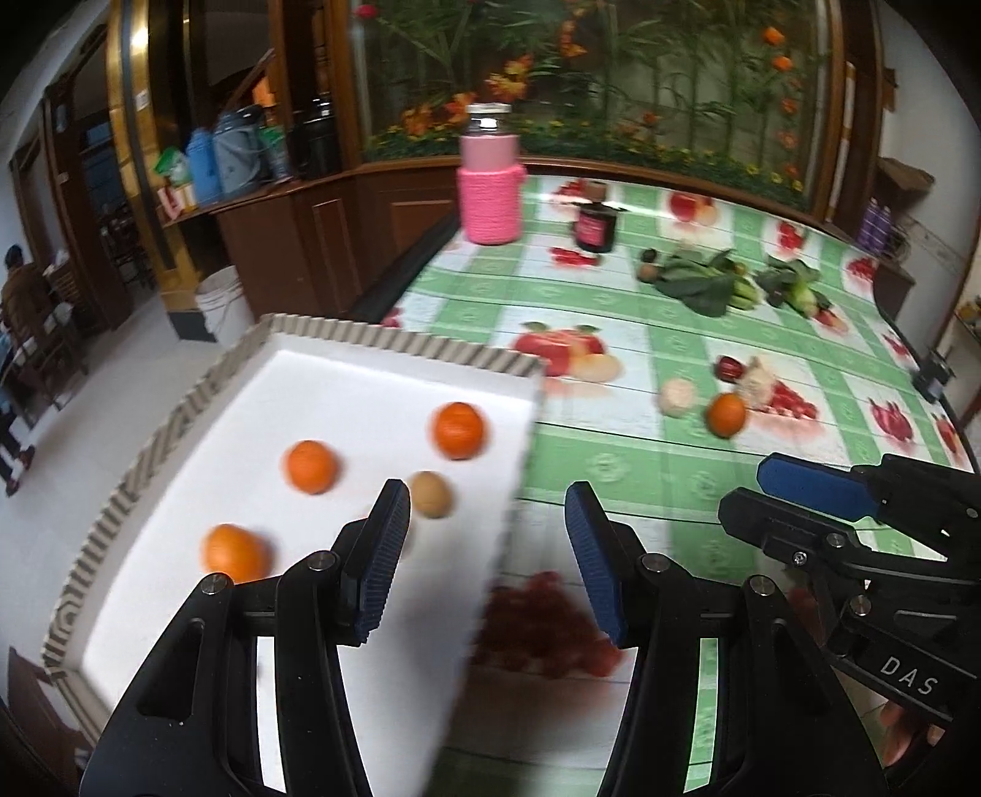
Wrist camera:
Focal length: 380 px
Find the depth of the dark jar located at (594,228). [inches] The distance from the camera to the dark jar located at (594,228) is 17 in.
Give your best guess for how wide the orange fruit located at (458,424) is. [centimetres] The width of the orange fruit located at (458,424) is 3 cm.
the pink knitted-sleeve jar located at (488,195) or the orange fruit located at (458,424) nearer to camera Of the pink knitted-sleeve jar located at (488,195) and the orange fruit located at (458,424), nearest the camera position is the orange fruit.
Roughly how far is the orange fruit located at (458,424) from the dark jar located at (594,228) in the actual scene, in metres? Taking depth into account, the orange fruit located at (458,424) and the dark jar located at (594,228) are 0.35 m apart.
